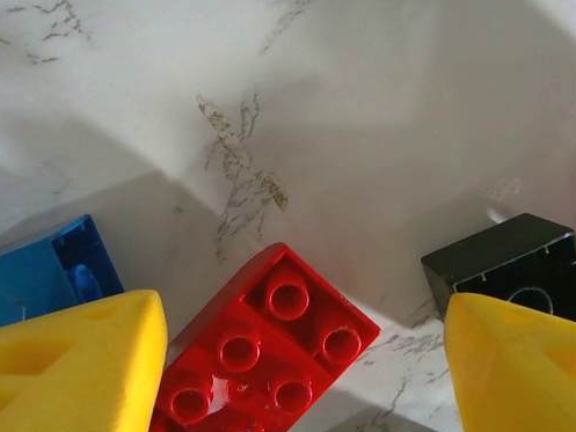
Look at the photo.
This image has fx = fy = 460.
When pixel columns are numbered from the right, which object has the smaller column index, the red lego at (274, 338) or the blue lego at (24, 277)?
the red lego

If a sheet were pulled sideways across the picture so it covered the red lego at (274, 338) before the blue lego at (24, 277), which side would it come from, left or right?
right

